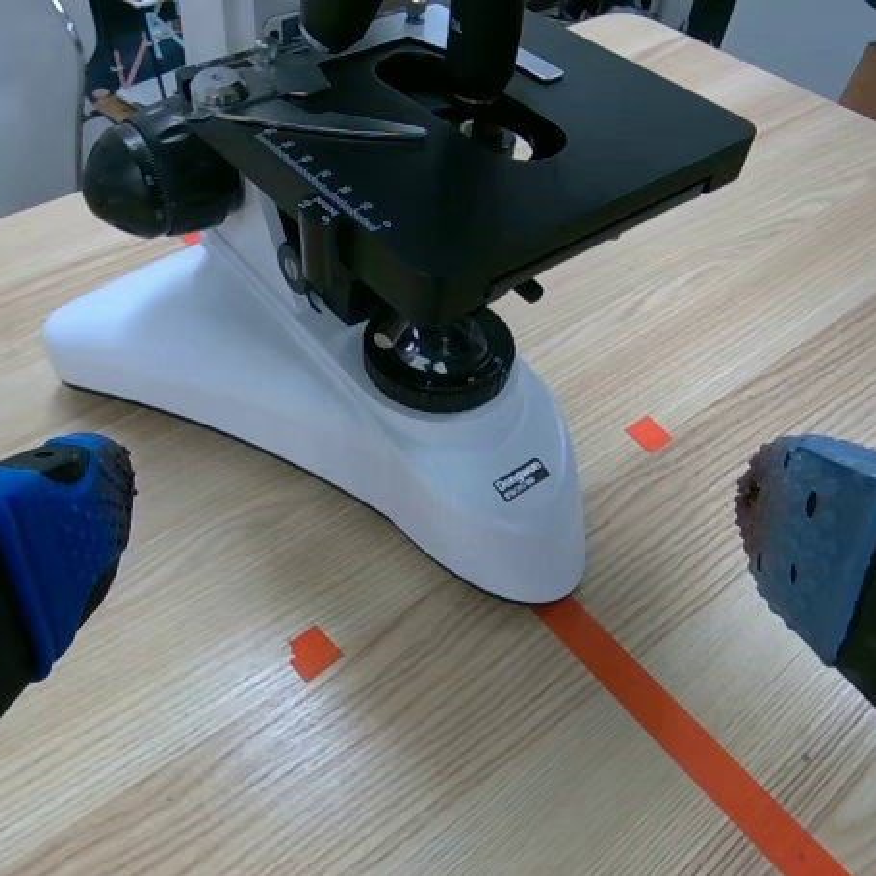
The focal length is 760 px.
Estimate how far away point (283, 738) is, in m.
0.303
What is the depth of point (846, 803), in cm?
29.1
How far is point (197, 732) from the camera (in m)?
0.304
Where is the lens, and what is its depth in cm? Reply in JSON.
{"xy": [484, 47], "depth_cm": 22.0}
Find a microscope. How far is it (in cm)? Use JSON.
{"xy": [334, 395], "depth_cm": 33.4}
